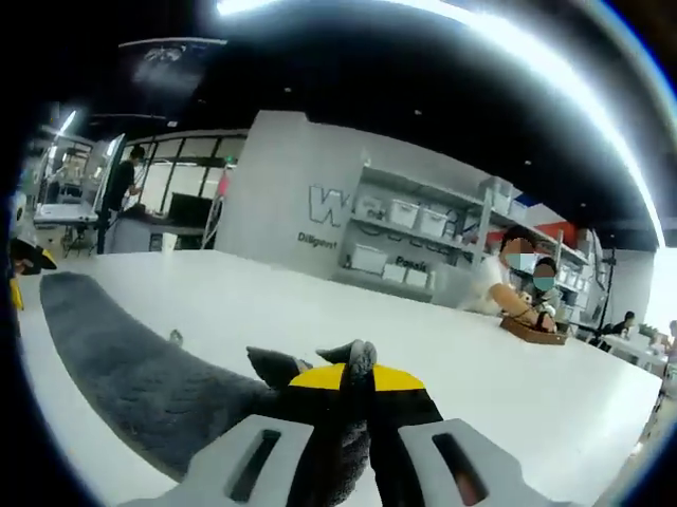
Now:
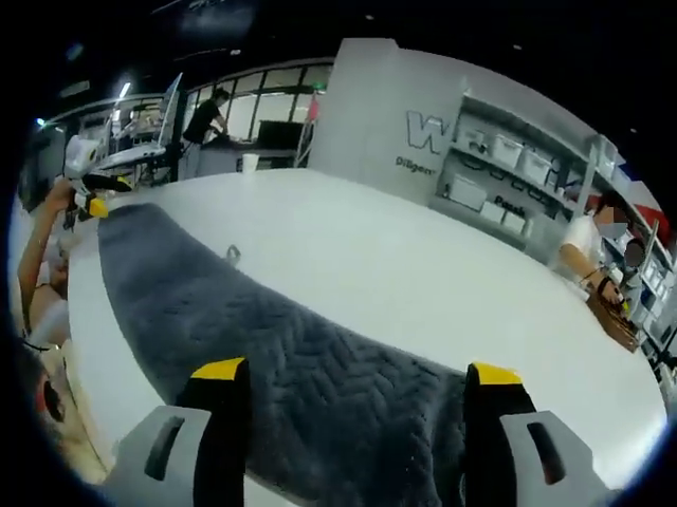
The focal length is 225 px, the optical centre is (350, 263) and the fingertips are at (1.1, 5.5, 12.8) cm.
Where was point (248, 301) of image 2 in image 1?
[205, 378]
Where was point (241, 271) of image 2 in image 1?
[189, 353]
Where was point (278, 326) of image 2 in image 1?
[238, 395]
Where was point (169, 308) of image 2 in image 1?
[137, 386]
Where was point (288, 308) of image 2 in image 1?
[240, 381]
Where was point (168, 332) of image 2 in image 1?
[142, 407]
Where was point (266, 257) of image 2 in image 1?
[205, 338]
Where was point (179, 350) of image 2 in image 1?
[159, 423]
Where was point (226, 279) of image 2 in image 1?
[178, 359]
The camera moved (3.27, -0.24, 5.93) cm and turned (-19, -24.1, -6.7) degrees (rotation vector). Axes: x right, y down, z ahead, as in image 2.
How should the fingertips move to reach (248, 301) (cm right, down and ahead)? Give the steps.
In image 1: (205, 378)
Lens distortion: too large to triangulate
Estimated depth ≈ 22.7 cm
Right of the camera ≈ -11.3 cm
Down from the camera ≈ 4.3 cm
From the fingertips = (right, down, depth) − fingertips = (-11.3, 4.3, 22.7) − (1.1, 5.5, 12.8) = (-12.4, -1.2, 9.9) cm
Between the fingers? no
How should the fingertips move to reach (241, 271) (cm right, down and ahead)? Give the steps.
In image 1: (189, 353)
Lens distortion: too large to triangulate
Estimated depth ≈ 26.9 cm
Right of the camera ≈ -14.2 cm
Down from the camera ≈ 1.2 cm
From the fingertips = (right, down, depth) − fingertips = (-14.2, 1.2, 26.9) − (1.1, 5.5, 12.8) = (-15.3, -4.3, 14.1) cm
Between the fingers? no
